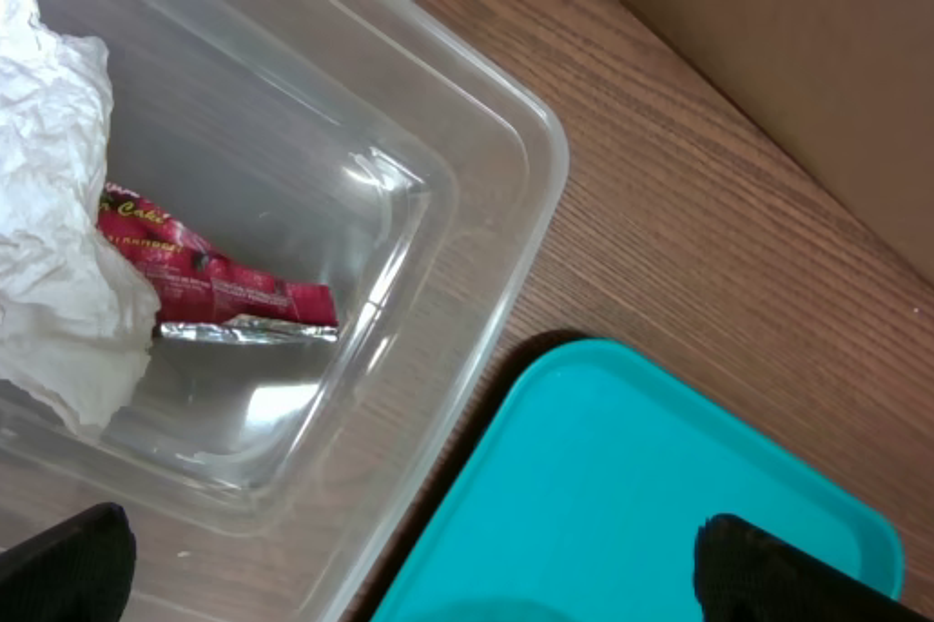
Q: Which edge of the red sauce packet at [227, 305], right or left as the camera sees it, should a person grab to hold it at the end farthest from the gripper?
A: left
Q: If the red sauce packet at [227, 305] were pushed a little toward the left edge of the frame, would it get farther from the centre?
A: yes
